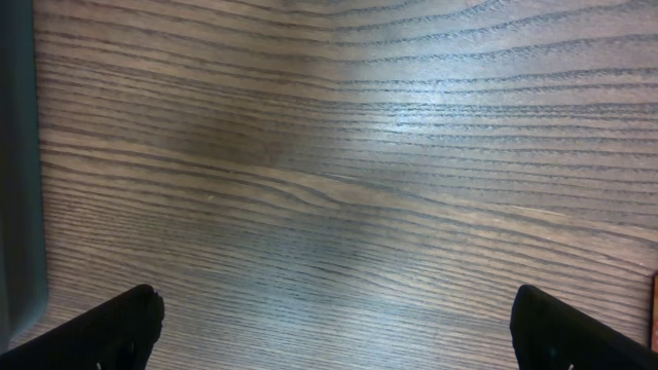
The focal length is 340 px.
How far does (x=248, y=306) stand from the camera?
21.0 cm

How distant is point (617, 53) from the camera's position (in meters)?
0.164

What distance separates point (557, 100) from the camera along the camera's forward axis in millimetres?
171

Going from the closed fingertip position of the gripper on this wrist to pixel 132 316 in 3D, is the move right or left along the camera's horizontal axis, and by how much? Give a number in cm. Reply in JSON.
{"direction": "left", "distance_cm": 5.0}

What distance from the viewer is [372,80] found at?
173 millimetres

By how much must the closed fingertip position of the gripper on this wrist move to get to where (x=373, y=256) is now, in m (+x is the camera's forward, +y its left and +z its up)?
(0.102, -0.026, -0.008)

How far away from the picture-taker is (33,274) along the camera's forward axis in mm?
200

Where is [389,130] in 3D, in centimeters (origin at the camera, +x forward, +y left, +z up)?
(17.8, -3.1, 3.0)

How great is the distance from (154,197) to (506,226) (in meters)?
0.204

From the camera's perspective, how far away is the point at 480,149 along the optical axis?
0.587 feet

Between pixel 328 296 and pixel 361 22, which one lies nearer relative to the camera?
pixel 361 22

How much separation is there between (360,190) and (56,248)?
192mm

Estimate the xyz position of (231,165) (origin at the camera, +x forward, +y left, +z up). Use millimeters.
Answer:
(187, 55, 11)

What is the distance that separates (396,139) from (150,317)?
137 mm

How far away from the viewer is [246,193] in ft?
0.627

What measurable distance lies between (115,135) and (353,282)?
0.527ft

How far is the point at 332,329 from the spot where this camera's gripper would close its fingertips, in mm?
130

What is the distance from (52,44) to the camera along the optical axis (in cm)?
17.5

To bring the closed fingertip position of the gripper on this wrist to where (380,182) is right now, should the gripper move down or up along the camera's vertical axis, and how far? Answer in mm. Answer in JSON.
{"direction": "up", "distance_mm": 36}

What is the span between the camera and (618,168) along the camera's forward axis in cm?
17.8

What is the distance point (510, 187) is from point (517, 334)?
0.118 metres

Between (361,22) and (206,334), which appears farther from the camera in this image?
(206,334)

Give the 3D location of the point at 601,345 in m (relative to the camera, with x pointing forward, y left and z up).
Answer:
(0.062, -0.051, -0.030)

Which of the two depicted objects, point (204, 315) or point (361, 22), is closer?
point (361, 22)

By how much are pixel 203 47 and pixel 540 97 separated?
17.6 centimetres
